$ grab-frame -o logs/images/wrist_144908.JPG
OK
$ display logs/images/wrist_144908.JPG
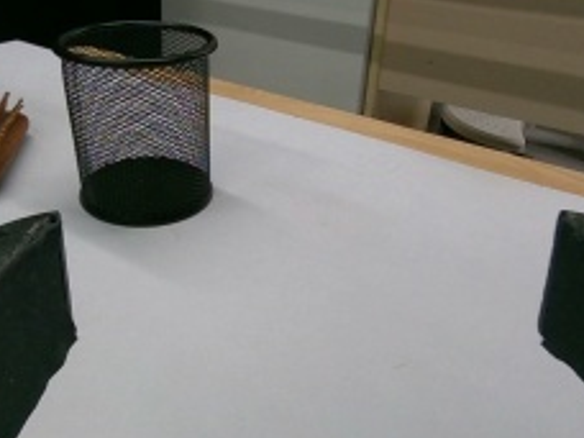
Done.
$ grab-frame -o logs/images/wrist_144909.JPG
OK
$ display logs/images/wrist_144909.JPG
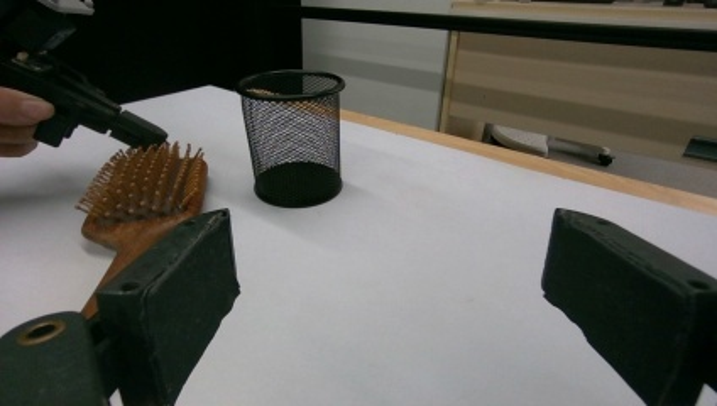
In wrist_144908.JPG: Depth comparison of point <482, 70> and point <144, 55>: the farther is point <482, 70>.
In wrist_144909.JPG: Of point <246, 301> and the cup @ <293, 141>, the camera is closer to point <246, 301>.
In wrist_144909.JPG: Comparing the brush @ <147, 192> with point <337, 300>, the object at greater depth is the brush @ <147, 192>.
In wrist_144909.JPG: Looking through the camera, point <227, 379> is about 0.180 m away.
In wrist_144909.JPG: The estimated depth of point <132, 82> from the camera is 0.869 m.
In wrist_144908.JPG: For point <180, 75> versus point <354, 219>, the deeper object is point <354, 219>.
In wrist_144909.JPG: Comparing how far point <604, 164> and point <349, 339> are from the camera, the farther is point <604, 164>.
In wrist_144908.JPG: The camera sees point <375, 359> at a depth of 0.240 m.
